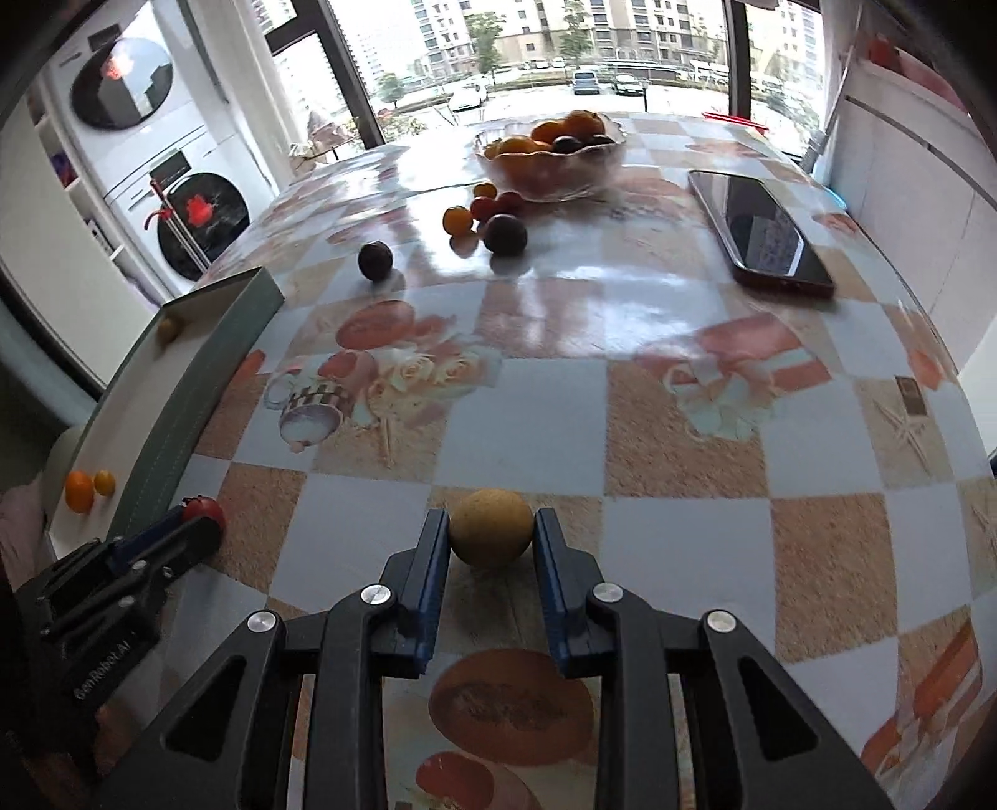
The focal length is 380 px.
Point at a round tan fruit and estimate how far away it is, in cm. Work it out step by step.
Location: (491, 538)
Edge pixels: (449, 532), (533, 526)
Apparent size = √((533 - 449)² + (532 - 526)²) = 84 px
Real size ≈ 2.5 cm
Depth = focal length × real size / apparent size = 380 × 2.5 / 84 = 11.3 cm
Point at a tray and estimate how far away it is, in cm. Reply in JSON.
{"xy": [187, 424], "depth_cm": 19.4}
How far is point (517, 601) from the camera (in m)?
0.118
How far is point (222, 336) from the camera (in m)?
0.214
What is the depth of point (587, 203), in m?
0.248
